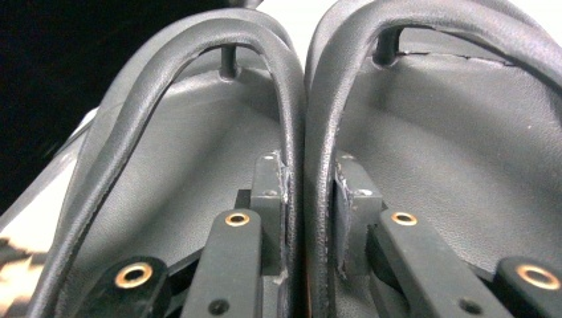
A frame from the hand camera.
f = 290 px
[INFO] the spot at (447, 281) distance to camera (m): 0.052
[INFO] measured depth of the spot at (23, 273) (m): 0.296
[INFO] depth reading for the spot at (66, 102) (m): 1.086
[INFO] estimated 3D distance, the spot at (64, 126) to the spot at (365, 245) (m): 1.410
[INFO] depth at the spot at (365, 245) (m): 0.079
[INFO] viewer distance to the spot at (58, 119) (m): 1.120
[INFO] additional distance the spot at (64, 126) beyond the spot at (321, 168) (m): 1.064
